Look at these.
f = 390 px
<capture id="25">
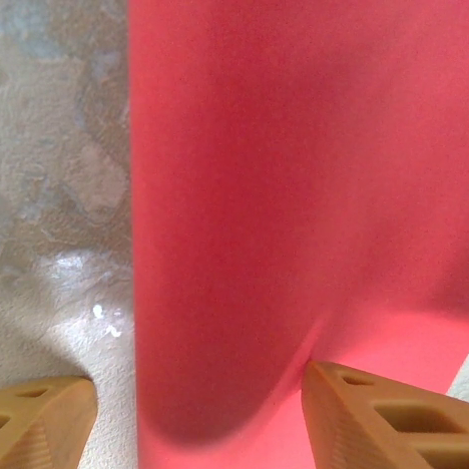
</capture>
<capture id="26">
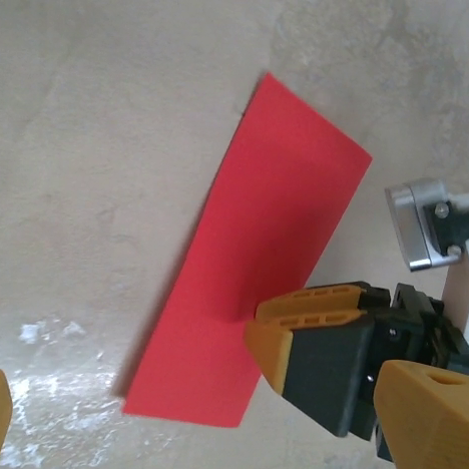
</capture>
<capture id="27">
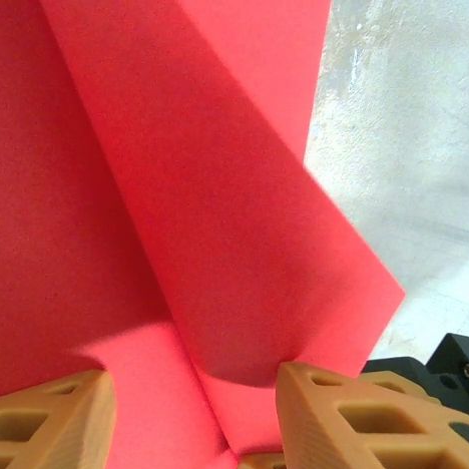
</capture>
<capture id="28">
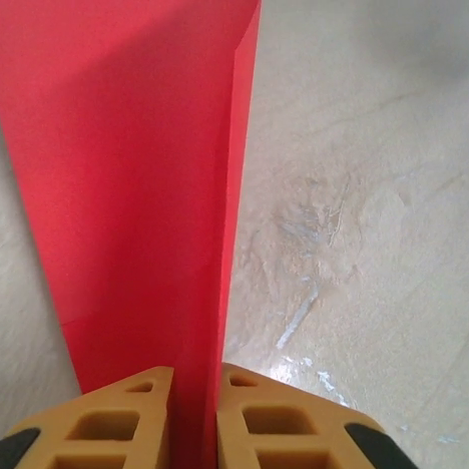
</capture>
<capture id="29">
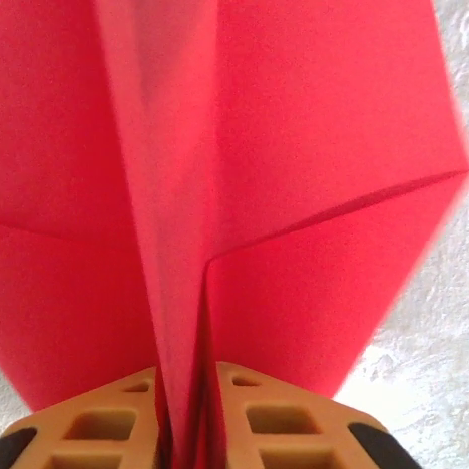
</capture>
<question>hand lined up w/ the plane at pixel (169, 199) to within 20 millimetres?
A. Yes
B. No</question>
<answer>B</answer>
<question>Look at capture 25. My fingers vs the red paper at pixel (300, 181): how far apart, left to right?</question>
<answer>19 millimetres right</answer>
